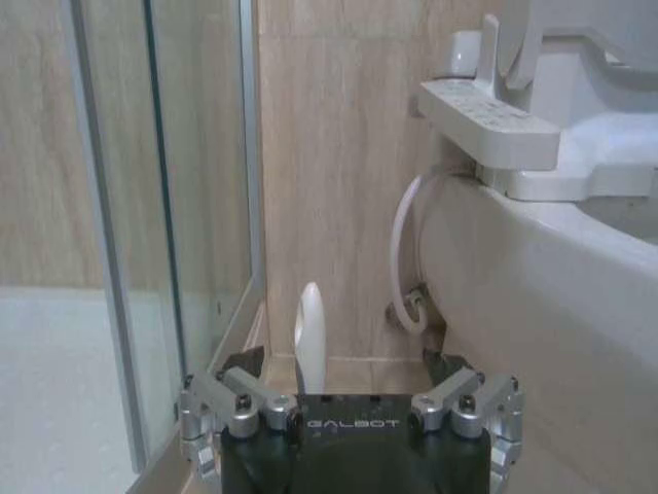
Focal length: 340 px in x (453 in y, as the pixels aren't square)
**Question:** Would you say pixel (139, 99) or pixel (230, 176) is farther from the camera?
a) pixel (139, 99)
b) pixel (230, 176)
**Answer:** b

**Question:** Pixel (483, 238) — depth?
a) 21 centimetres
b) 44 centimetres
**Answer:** b

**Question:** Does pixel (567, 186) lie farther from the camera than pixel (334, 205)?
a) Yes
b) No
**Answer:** b

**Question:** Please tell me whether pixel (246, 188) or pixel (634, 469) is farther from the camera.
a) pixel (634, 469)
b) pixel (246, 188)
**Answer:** b

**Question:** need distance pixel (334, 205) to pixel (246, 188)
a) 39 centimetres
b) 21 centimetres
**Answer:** b

